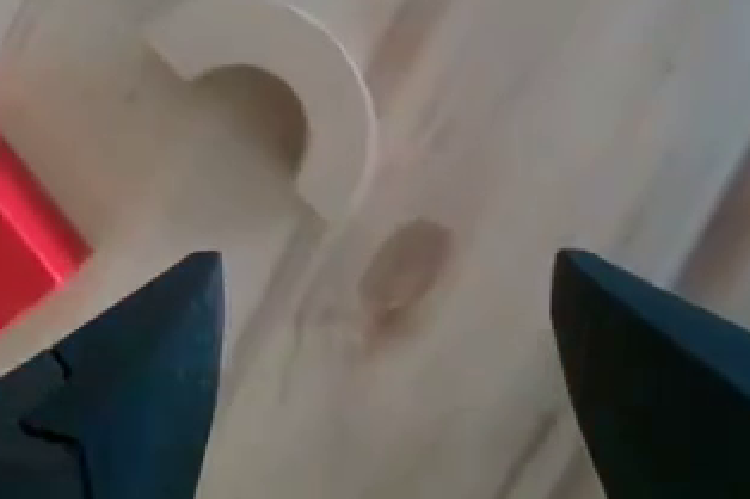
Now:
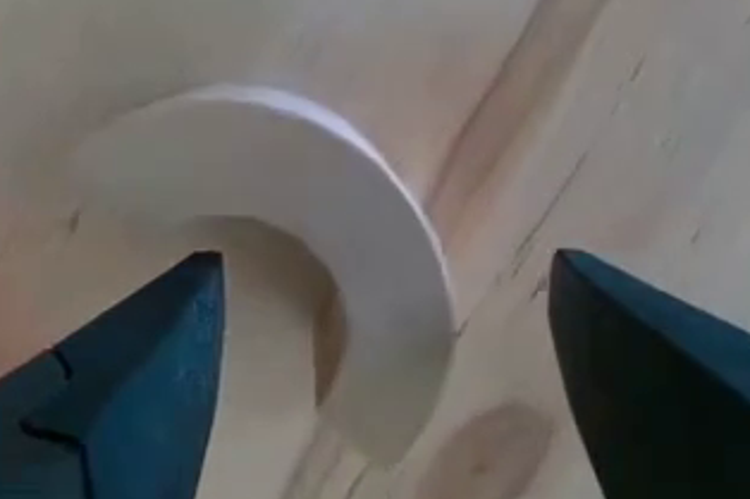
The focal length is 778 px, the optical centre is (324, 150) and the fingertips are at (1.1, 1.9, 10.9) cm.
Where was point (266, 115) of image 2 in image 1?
[264, 5]
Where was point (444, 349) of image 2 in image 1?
[376, 179]
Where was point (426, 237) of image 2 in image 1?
[364, 100]
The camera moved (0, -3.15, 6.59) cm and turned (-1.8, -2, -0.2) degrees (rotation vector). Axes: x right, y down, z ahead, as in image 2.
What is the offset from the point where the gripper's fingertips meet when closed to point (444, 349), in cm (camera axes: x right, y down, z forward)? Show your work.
In image 1: (376, 179)
Lens distortion: small
With the camera's turn undone = (376, 179) rotated by (1.8, 2, 0.2) degrees = (403, 155)
Parallax in y = 155 - 349 = -194 px
Pixels from centre = 155 - 150 = 5 px
Depth = (focal length * move down - pixels from centre * move ahead) / parallax = (778 * (-3.15) - 5 * 6.59) / (-194) = (-2450.7 - 32.95) / (-194) = -2483.65 / (-194) = 12.8 cm
Right of the camera = (x - centre x) * depth / focal length = (444 - 324) * 12.8 / 778 = 2.0 cm
Down from the camera = (y - centre y) * depth / focal length = (349 - 150) * 12.8 / 778 = 3.3 cm
From the fingertips = (right, down, depth) - fingertips = (2.0, 3.3, 12.8) - (1.1, 1.9, 10.9) = (0.9, 1.4, 1.9) cm
Between the fingers? no
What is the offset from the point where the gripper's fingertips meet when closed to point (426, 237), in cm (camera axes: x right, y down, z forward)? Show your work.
In image 1: (364, 100)
Lens distortion: small
With the camera's turn undone = (364, 100) rotated by (1.8, 2, 0.2) degrees = (392, 75)
Parallax in y = 75 - 237 = -162 px
Pixels from centre = 75 - 150 = -75 px
Depth = (focal length * move down - pixels from centre * move ahead) / parallax = (778 * (-3.15) - (-75) * 6.59) / (-162) = (-2450.7 - (-494.25)) / (-162) = -1956.45 / (-162) = 12.1 cm
Right of the camera = (x - centre x) * depth / focal length = (426 - 324) * 12.1 / 778 = 1.6 cm
Down from the camera = (y - centre y) * depth / focal length = (237 - 150) * 12.1 / 778 = 1.4 cm
From the fingertips = (right, down, depth) - fingertips = (1.6, 1.4, 12.1) - (1.1, 1.9, 10.9) = (0.5, -0.5, 1.2) cm
Between the fingers? maybe
